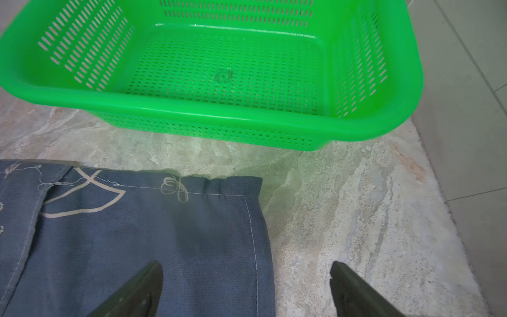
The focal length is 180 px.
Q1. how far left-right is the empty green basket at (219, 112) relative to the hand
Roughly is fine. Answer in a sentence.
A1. To be in line with the empty green basket at (219, 112), the fingertips should slide 2 cm left.

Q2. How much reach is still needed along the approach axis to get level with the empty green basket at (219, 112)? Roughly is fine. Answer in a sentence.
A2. In the pointing direction, the distance still to close between the jaws and the empty green basket at (219, 112) is 7 cm.

